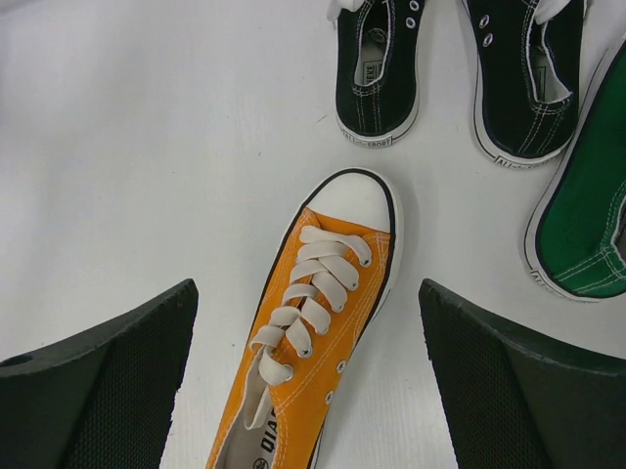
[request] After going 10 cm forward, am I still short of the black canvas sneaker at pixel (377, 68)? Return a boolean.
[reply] True
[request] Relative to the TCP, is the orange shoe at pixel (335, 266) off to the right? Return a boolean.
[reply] True
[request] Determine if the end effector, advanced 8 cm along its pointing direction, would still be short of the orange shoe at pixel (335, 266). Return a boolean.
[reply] False
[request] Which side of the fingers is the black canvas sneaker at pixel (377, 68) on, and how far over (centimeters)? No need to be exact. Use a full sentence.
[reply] The lateral move that lines the hand up with the black canvas sneaker at pixel (377, 68) is 5 cm to the right.
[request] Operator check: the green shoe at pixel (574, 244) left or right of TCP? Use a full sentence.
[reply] To line up with the green shoe at pixel (574, 244), the gripper must shift right.
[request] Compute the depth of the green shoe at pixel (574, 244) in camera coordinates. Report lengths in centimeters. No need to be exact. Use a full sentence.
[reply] The camera sees the green shoe at pixel (574, 244) at a depth of 21 cm.
